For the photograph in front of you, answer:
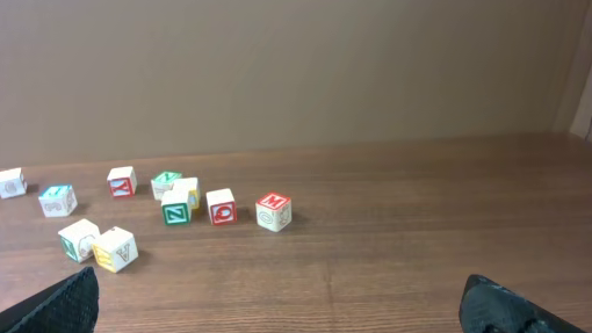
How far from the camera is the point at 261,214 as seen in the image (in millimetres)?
431

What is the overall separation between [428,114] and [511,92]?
139 millimetres

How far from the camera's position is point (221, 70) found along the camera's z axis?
1.861 feet

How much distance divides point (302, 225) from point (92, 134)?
39.2 cm

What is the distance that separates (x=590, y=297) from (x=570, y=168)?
0.892 ft

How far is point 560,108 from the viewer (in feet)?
2.144

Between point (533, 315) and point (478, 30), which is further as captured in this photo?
point (478, 30)

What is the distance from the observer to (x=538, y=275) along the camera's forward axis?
1.175ft

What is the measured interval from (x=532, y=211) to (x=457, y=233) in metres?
0.109

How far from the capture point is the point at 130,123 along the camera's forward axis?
0.593 m

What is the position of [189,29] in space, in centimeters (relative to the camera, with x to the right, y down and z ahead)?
(-15.5, -20.0, 53.5)

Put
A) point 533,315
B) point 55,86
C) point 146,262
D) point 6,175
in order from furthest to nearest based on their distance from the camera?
point 55,86
point 6,175
point 146,262
point 533,315

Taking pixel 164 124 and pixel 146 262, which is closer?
pixel 146 262

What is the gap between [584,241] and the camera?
39.9 centimetres

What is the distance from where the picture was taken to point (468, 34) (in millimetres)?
579

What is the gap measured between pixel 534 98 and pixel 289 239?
1.653ft

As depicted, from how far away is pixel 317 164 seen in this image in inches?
22.69

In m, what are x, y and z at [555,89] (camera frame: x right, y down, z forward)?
(0.431, -0.128, 0.636)

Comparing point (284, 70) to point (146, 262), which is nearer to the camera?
point (146, 262)

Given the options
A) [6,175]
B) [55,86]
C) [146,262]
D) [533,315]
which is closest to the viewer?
[533,315]

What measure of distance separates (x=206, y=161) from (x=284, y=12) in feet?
0.847

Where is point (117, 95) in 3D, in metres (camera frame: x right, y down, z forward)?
(-0.278, -0.110, 0.570)

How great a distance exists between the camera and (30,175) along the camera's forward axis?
57.3 cm
